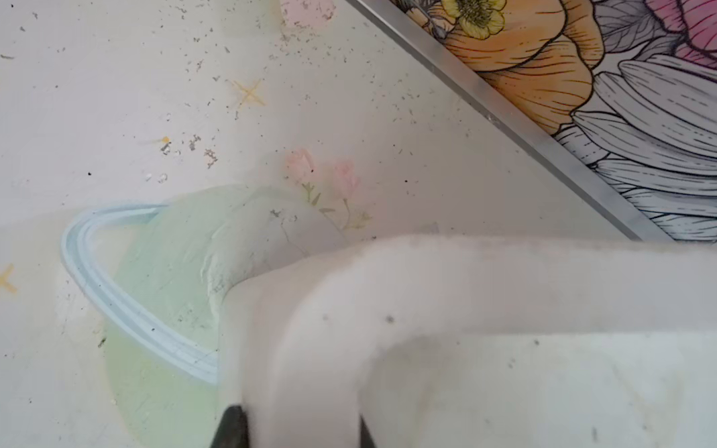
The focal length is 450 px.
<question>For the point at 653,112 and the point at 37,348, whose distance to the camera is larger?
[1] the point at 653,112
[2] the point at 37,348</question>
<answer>1</answer>
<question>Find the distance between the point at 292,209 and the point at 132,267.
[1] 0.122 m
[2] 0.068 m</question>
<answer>1</answer>
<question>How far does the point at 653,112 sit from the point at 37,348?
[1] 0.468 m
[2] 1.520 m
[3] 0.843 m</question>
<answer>1</answer>
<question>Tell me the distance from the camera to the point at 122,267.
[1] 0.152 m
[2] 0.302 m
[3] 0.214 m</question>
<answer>2</answer>
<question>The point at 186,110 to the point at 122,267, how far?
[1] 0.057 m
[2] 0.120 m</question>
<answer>2</answer>
